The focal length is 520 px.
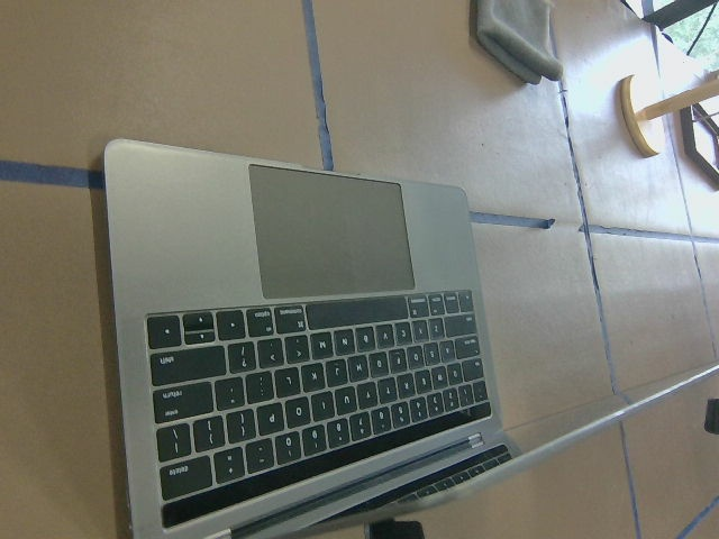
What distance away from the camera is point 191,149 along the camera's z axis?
301mm

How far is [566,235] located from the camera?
1.974 feet

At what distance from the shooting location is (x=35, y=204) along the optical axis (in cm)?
25.0

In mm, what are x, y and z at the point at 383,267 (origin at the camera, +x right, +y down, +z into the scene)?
(17, -4, 387)

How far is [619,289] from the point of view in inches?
26.44

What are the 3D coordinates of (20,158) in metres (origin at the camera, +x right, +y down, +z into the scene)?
(-0.162, -0.054, 0.249)

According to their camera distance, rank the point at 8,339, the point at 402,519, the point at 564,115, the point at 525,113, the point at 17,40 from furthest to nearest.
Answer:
1. the point at 564,115
2. the point at 525,113
3. the point at 402,519
4. the point at 17,40
5. the point at 8,339

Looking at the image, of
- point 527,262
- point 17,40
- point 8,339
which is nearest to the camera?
point 8,339

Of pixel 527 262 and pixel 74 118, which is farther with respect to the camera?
pixel 527 262

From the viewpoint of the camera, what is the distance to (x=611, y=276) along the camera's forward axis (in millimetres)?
662

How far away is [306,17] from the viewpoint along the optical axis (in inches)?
15.36

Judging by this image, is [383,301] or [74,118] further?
[383,301]

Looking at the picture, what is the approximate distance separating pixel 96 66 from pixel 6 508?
22.0 centimetres

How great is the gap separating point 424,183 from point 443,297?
9.6 cm

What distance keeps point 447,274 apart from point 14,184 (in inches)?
12.00

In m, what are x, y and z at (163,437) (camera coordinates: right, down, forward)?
(-0.099, 0.083, 0.263)

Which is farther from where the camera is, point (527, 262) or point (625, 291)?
point (625, 291)

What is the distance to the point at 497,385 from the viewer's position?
1.528ft

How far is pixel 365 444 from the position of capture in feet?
1.135

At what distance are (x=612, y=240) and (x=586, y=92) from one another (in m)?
0.207

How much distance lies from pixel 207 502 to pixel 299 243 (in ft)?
0.524

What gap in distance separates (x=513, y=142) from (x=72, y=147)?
1.426 feet

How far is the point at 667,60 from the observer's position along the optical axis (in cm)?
100.2
